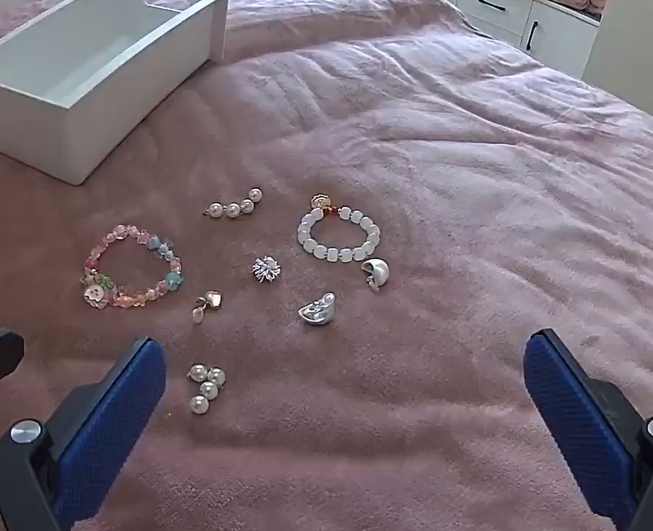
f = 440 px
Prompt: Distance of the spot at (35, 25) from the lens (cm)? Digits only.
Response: 36.4

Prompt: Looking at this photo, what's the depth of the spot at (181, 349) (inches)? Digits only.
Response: 11.2

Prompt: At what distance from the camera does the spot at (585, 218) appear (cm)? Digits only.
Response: 40.7

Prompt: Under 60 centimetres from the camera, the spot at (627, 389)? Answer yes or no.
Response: yes

